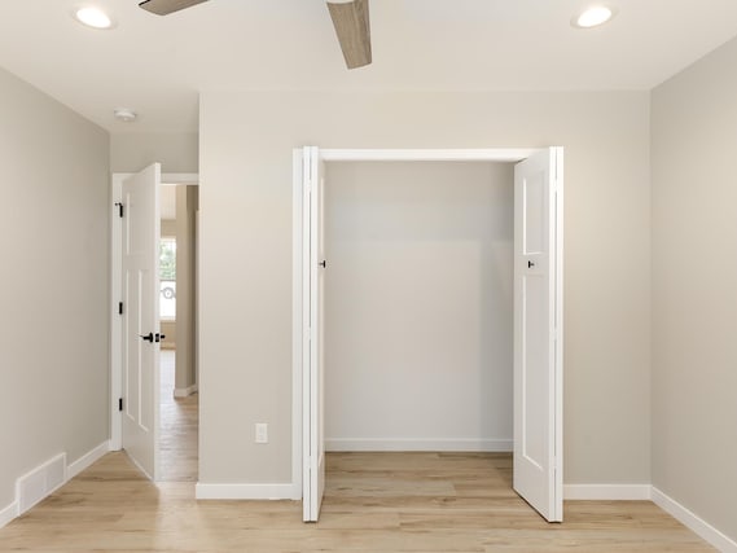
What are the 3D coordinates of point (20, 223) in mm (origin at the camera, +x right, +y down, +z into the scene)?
(-1919, -292, 2838)

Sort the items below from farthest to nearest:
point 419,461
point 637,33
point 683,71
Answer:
point 419,461 > point 683,71 > point 637,33

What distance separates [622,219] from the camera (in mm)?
3052

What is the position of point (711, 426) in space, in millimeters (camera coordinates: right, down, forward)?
(1687, 739, 2572)

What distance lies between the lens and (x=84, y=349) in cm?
353

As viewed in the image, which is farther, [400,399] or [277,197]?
[400,399]

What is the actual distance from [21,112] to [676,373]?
12.7 ft

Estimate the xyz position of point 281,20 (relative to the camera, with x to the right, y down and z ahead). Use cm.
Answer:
(-37, -109, 221)

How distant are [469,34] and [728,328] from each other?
1.82 meters

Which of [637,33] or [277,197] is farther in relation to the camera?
[277,197]

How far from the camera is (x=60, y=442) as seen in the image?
10.6ft

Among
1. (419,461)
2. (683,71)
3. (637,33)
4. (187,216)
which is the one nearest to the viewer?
(637,33)

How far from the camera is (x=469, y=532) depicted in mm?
2654

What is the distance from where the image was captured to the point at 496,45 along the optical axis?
2466mm

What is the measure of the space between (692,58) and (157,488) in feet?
12.6

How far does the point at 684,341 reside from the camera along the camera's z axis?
278cm

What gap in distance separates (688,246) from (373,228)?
2.03 m

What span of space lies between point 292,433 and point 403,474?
88 cm

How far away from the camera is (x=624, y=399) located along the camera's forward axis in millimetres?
3058

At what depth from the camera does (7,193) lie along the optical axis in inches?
108

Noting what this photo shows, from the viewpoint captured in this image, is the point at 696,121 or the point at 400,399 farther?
the point at 400,399

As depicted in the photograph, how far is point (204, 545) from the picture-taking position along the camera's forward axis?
2514mm

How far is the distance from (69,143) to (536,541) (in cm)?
361
